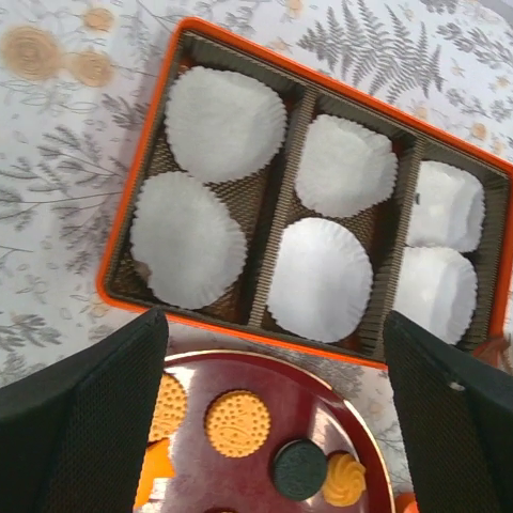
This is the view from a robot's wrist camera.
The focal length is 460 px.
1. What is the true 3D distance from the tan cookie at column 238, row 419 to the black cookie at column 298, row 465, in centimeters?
6.2 centimeters
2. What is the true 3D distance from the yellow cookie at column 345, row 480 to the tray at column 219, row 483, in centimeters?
10.2 centimeters
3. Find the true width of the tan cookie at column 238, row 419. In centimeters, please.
4.9 centimeters
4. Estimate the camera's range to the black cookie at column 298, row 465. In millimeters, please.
354 millimeters
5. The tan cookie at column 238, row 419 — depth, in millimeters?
341 millimeters
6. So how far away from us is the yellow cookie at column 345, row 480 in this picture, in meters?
0.369 meters
